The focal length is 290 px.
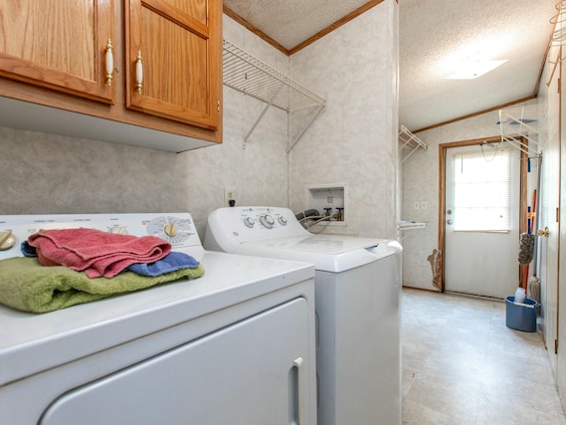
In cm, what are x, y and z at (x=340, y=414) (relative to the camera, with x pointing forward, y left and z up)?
(99, -19, -67)

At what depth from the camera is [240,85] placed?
178 centimetres

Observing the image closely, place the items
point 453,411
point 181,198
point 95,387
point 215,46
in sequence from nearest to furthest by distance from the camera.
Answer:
1. point 95,387
2. point 215,46
3. point 181,198
4. point 453,411

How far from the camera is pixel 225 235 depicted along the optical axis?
1.37 meters

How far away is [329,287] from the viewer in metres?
0.95

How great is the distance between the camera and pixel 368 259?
111cm

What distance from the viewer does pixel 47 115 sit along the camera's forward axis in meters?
0.89

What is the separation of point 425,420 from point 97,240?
6.58 feet

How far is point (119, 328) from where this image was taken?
18.0 inches

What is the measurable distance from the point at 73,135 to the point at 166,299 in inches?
37.2

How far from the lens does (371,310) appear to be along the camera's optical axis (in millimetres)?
1141

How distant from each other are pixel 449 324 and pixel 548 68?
2.51 metres

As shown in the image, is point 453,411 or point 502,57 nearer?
point 453,411

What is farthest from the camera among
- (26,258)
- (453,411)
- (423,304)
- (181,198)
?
(423,304)

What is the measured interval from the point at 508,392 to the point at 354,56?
2438 mm

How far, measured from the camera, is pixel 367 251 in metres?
1.15

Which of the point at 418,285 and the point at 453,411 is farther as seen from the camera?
the point at 418,285

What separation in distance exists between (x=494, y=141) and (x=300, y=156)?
10.4 feet

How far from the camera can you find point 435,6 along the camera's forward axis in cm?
193

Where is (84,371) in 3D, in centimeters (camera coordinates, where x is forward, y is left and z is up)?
(42, 29, -23)

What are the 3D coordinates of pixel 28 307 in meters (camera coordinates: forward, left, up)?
(0.46, 0.41, -0.15)

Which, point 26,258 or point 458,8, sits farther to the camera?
point 458,8

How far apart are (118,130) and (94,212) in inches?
14.1
